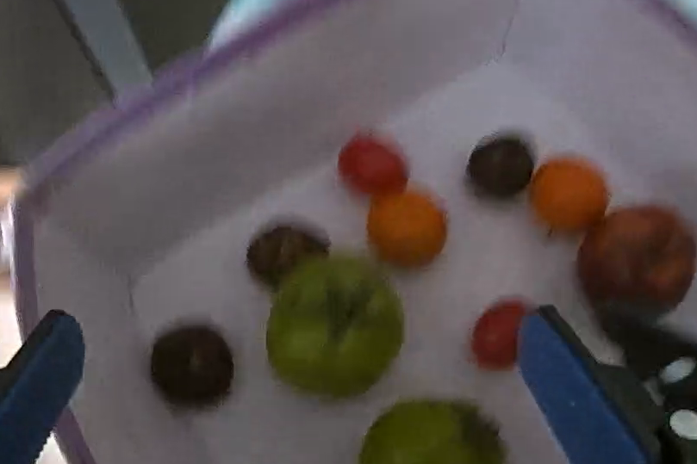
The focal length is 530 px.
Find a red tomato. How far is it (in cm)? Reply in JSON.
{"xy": [374, 169], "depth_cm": 28.7}
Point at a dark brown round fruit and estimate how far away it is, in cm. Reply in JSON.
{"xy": [192, 359], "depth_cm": 24.2}
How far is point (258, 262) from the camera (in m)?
0.272
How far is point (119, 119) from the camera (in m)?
0.206
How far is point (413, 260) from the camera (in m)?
0.263
